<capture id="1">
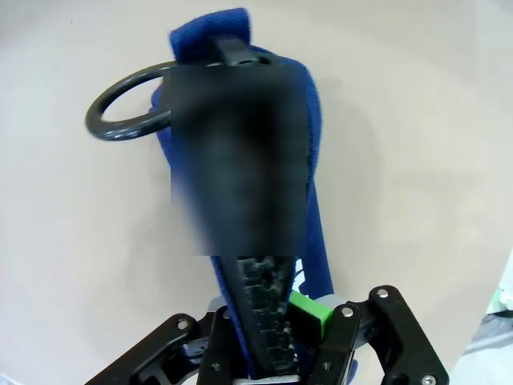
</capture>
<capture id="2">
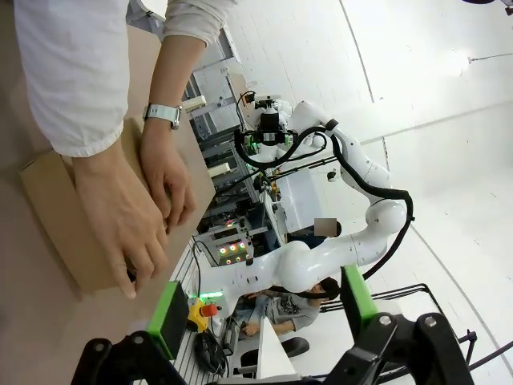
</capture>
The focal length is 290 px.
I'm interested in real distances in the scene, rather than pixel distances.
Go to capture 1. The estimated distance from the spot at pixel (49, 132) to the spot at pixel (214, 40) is 0.142 metres.
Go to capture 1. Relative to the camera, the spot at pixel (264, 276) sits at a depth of 0.078 metres.
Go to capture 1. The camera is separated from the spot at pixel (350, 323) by 0.092 metres.
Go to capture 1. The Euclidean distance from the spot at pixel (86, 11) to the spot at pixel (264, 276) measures 0.189 metres.
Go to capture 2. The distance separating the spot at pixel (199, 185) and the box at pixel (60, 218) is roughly 0.615 metres.
